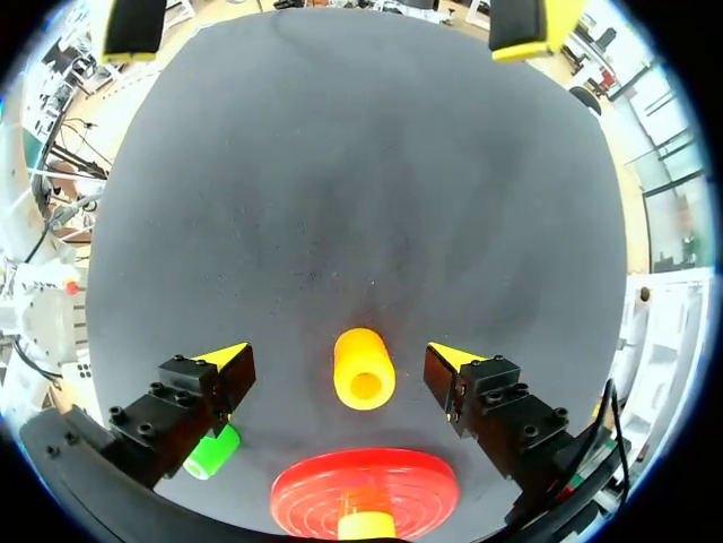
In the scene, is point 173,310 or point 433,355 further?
point 173,310

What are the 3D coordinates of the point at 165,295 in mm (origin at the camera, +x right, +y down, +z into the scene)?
(-145, 25, 148)

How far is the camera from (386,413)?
0.138 meters

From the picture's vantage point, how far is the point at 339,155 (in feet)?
0.496

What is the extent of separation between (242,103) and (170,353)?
8.63 inches

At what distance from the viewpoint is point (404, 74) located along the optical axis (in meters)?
0.154

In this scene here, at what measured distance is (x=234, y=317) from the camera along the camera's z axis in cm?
14.6

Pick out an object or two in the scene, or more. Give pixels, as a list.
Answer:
- yellow peg [367,524]

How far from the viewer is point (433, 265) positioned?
144mm

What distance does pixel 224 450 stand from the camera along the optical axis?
11.5cm

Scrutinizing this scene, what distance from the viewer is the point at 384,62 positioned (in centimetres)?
15.6

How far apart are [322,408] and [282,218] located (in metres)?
0.130

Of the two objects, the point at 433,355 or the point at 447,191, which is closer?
the point at 433,355

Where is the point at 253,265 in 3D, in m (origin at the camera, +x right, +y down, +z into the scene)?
(-0.062, 0.001, 0.148)

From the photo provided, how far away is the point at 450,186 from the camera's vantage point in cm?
14.7

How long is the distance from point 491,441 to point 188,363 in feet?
0.333
